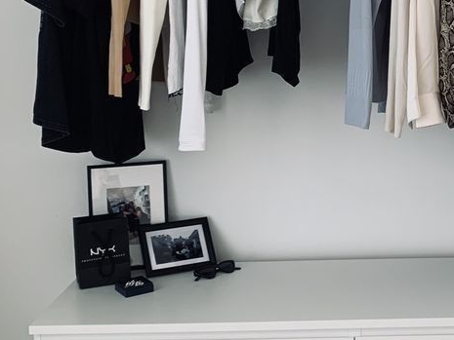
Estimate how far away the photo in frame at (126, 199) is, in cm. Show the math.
Endpoints: (134, 161), (134, 268)
Physical size ≈ 33.2 cm
Apparent size = 268 - 161 = 107 px
Focal length ≈ 810 px
Distance = focal length × physical size / apparent size = 810 × 33.2 / 107 = 251.3 cm
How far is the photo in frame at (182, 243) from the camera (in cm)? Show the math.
Endpoints: (141, 252), (212, 241)
Physical size ≈ 21.7 cm
Apparent size = √((212 - 141)² + (252 - 241)²) = 72 px
Distance = focal length × physical size / apparent size = 810 × 21.7 / 72 = 244.1 cm
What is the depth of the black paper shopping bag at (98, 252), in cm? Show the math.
Endpoints: (101, 215), (101, 287)
Physical size ≈ 20.9 cm
Apparent size = 287 - 215 = 72 px
Distance = focal length × physical size / apparent size = 810 × 20.9 / 72 = 235.1 cm
